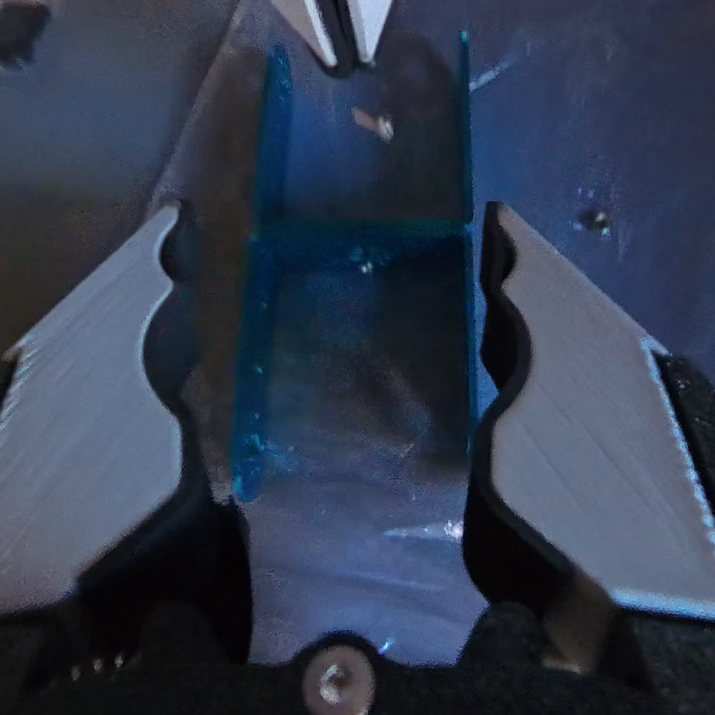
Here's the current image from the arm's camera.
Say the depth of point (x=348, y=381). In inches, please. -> 6.9 inches.
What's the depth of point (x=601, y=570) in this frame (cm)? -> 6.8 centimetres.
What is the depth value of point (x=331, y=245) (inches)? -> 6.5 inches.
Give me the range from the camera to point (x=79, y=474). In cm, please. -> 7.5 centimetres.
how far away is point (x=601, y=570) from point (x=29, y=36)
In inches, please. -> 9.5 inches.
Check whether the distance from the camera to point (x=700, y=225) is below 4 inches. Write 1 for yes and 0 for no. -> 0
